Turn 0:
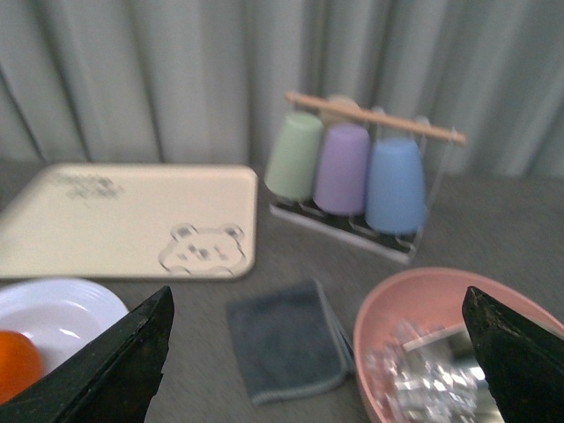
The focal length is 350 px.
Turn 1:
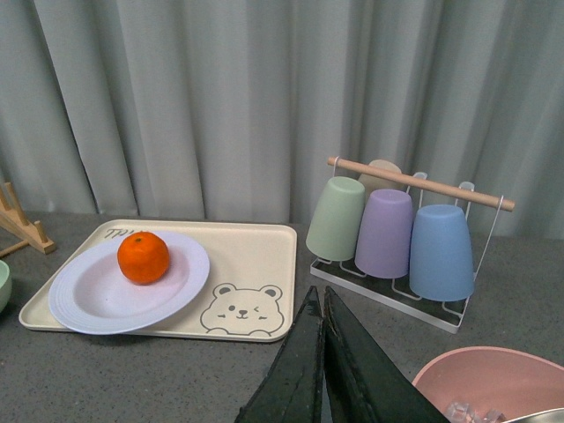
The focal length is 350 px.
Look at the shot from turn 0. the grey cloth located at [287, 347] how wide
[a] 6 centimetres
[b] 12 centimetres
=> b
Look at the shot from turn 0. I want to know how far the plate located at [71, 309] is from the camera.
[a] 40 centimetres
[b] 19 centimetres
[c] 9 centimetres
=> a
